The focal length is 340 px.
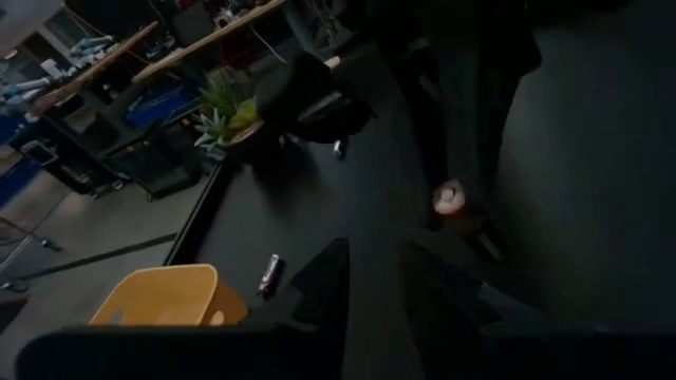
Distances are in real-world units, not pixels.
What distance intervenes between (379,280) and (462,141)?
0.589ft

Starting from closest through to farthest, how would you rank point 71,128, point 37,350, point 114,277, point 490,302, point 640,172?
point 37,350
point 490,302
point 640,172
point 114,277
point 71,128

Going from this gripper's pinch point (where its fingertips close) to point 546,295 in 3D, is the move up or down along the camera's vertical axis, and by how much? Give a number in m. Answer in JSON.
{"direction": "down", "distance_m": 0.045}

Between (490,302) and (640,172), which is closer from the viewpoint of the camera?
(490,302)

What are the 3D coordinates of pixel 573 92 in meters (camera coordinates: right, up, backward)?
(0.217, 0.094, -0.315)

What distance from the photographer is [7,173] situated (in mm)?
3559

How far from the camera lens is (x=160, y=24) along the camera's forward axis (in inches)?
134.26

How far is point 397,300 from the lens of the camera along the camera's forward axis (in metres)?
0.26

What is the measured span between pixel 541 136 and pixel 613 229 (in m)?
0.11

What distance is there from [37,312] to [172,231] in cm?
121.6

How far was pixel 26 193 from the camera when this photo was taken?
368.0 centimetres

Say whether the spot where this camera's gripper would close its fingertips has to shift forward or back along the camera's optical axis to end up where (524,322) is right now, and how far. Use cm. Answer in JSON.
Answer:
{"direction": "back", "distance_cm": 5.3}

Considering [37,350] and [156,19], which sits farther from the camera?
[156,19]

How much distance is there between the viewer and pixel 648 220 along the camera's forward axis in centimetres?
21.2

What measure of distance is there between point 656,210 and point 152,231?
2736 millimetres

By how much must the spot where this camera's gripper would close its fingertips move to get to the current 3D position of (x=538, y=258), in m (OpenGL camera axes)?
(0.123, -0.025, -0.119)

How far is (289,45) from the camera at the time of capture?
8.881 feet

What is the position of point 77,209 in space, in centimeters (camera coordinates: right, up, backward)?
(-282.6, -17.7, -363.6)

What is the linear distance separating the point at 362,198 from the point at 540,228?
0.17 m

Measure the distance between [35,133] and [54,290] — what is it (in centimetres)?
146.8

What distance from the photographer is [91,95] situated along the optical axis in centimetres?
282.8

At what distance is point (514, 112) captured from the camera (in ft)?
1.10

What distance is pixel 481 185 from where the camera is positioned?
4.65 inches

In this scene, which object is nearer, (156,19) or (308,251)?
(308,251)

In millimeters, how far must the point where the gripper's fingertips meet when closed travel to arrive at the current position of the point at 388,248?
190

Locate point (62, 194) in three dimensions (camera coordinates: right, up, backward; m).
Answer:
(-3.263, -0.019, -3.973)

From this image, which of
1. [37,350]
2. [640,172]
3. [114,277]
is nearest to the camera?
[37,350]
